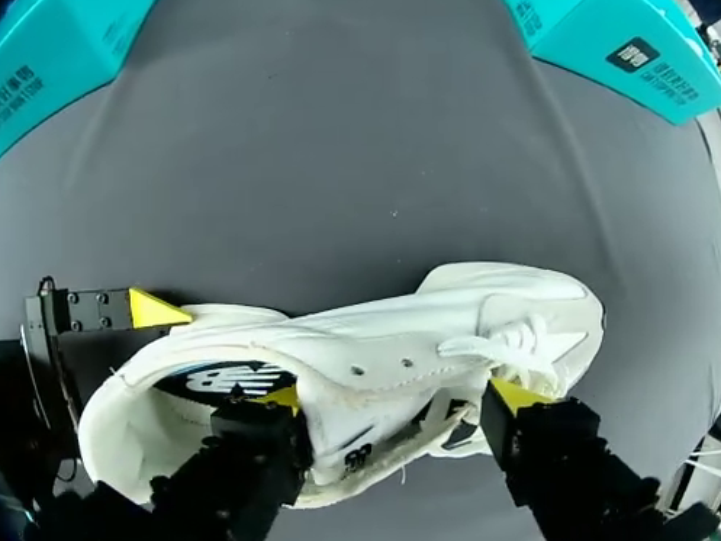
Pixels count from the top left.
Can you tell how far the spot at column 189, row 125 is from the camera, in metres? 0.177
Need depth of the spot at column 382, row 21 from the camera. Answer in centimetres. 19.6
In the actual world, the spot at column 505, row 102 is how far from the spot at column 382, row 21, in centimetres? 12.9
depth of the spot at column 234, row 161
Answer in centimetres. 18.1
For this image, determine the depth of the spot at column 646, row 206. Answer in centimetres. 22.5
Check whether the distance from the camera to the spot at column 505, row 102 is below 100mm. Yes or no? No
